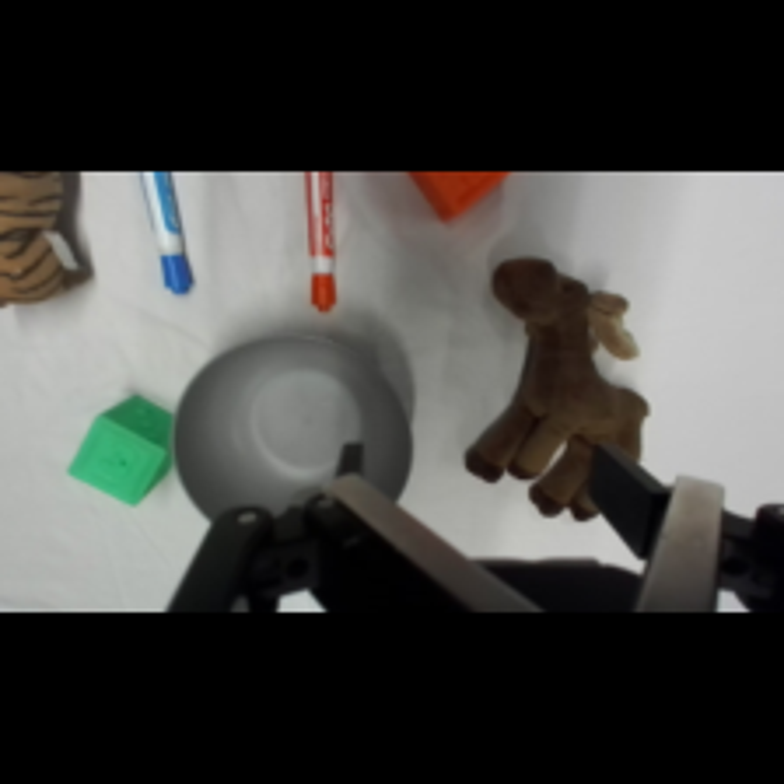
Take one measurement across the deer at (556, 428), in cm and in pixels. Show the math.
True size ≈ 18.5 cm
Endpoints: (545, 512), (578, 280)
Apparent size = √((578 - 545)² + (512 - 280)²) = 234 px
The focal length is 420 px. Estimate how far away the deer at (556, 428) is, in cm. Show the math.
Distance = focal length · true size / apparent size = 420 · 18.5 / 234 = 33.2 cm
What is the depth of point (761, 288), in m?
0.342
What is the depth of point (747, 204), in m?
0.324
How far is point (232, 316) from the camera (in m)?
0.336
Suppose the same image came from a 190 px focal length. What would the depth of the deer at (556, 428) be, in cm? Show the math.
Distance = focal length · true size / apparent size = 190 · 18.5 / 234 = 15.0 cm
